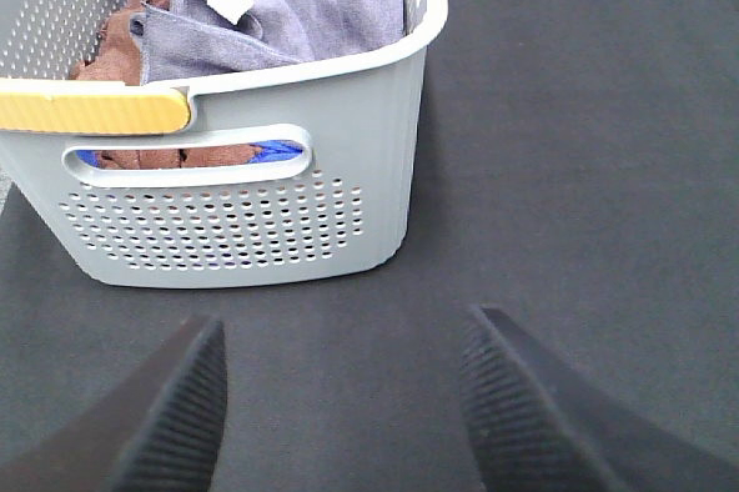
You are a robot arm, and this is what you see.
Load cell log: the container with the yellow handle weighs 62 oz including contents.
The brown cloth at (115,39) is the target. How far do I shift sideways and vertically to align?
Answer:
left 169 mm and up 12 mm
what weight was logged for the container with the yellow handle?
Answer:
62 oz
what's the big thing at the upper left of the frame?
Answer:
grey perforated plastic basket
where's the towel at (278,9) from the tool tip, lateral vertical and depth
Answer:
left 39 mm, up 36 mm and forward 387 mm
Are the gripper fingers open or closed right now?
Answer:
The gripper fingers are open, with a wide gap between them.
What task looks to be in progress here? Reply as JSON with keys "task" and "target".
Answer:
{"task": "handling laundry or cloths", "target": "basket of fabric items"}
